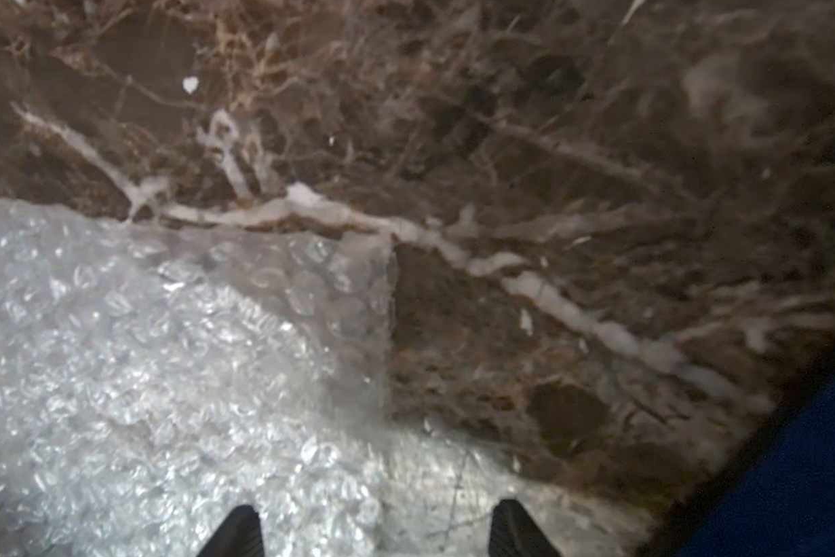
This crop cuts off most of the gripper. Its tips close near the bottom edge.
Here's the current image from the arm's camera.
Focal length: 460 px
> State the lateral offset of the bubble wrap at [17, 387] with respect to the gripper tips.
Left 11 cm.
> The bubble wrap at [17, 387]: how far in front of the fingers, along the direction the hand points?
5 cm.
